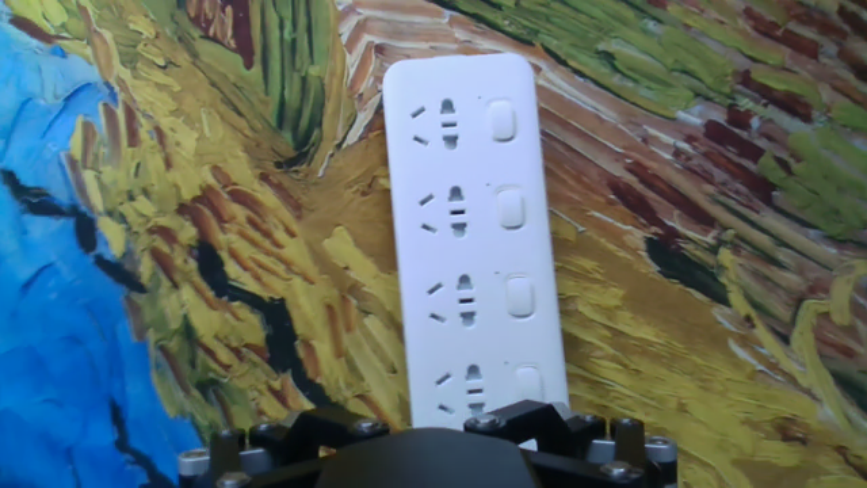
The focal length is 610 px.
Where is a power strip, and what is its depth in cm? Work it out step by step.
Pixel: (482, 338)
Endpoints: (397, 247), (549, 233)
Size in the image = √((549 − 397)² + (247 − 233)²) = 153 px
Actual size ≈ 7.1 cm
Distance from the camera = focal length × actual size / size in the image = 610 × 7.1 / 153 = 28.3 cm
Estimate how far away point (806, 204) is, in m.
0.329
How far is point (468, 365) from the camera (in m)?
0.282
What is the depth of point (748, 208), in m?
0.327
